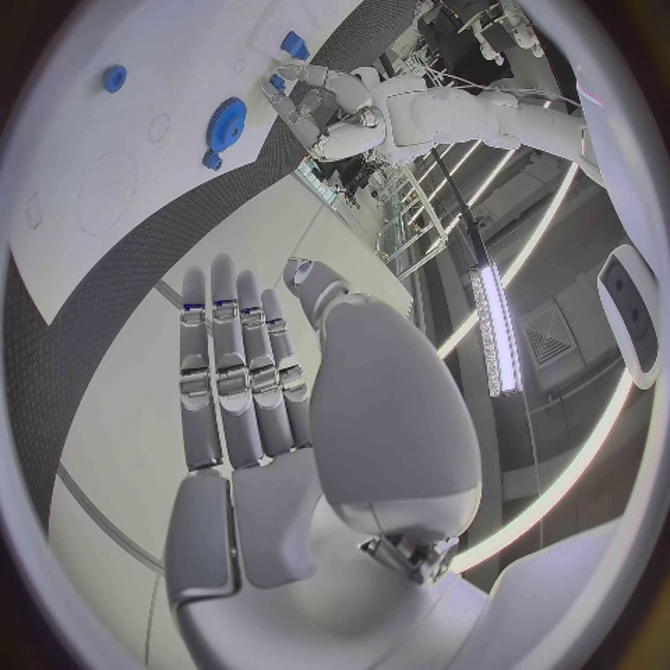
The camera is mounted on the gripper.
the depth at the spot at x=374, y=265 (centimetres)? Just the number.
119.4
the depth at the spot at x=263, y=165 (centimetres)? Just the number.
36.0
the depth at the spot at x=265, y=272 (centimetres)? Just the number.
97.3
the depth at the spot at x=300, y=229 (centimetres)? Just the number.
102.9
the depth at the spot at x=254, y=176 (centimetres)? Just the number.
36.3
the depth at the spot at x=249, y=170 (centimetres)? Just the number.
31.8
